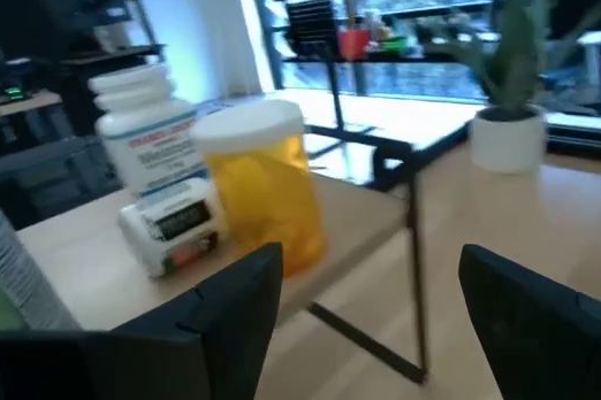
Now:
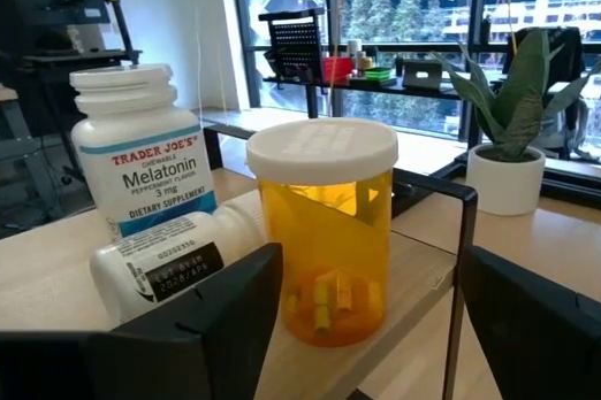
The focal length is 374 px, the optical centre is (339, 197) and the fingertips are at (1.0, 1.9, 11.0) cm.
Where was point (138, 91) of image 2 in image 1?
[143, 87]
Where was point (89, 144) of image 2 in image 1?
[110, 132]
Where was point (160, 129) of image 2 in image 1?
[163, 116]
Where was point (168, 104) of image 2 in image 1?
[168, 95]
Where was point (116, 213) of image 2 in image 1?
[138, 185]
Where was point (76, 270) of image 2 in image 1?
[112, 232]
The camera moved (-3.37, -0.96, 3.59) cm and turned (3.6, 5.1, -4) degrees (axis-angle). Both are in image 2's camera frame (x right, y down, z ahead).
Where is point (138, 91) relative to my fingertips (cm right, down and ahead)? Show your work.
Match in image 1: (143, 87)
Lens distortion: small
Without the rotation = (143, 87) rotated by (-3.6, -5.1, 4) degrees = (110, 92)
Parallax in x = 110 - 138 = -28 px
Pixels from centre = 110 - 339 = -229 px
Depth = (focal length * move right - pixels from centre * move ahead) / parallax = (374 * (-3.37) - (-229) * 3.59) / (-28) = (-1260.38 - (-822.11)) / (-28) = -438.27 / (-28) = 15.7 cm
Right of the camera = (x - centre x) * depth / focal length = (138 - 339) * 15.7 / 374 = -8.4 cm
Down from the camera = (y - centre y) * depth / focal length = (91 - 197) * 15.7 / 374 = -4.4 cm
From the fingertips = (right, down, depth) - fingertips = (-8.4, -4.4, 15.7) - (1.0, 1.9, 11.0) = (-9.4, -6.3, 4.7) cm
Would closing now pinch that exact spot? no
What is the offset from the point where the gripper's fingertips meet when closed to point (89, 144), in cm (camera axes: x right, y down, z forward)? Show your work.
Match in image 1: (110, 132)
Lens distortion: small
Without the rotation = (110, 132) rotated by (-3.6, -5.1, 4) degrees = (69, 135)
Parallax in x = 69 - 89 = -20 px
Pixels from centre = 69 - 339 = -270 px
Depth = (focal length * move right - pixels from centre * move ahead) / parallax = (374 * (-3.37) - (-270) * 3.59) / (-20) = (-1260.38 - (-969.3)) / (-20) = -291.08 / (-20) = 14.6 cm
Right of the camera = (x - centre x) * depth / focal length = (89 - 339) * 14.6 / 374 = -9.8 cm
Down from the camera = (y - centre y) * depth / focal length = (144 - 197) * 14.6 / 374 = -2.1 cm
From the fingertips = (right, down, depth) - fingertips = (-9.8, -2.1, 14.6) - (1.0, 1.9, 11.0) = (-10.8, -4.0, 3.6) cm
Would closing now pinch that exact spot? no
